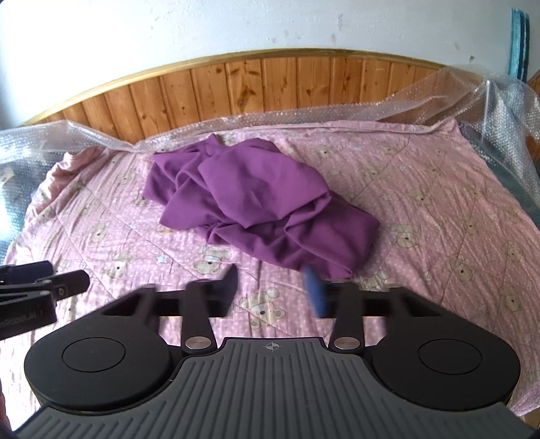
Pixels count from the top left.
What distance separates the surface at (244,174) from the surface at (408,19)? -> 618 mm
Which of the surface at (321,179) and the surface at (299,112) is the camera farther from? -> the surface at (299,112)
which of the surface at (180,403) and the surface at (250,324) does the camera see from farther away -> the surface at (250,324)
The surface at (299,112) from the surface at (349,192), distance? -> 292 mm
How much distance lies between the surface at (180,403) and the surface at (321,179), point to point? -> 347 mm
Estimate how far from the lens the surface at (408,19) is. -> 465 mm
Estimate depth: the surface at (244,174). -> 432 mm
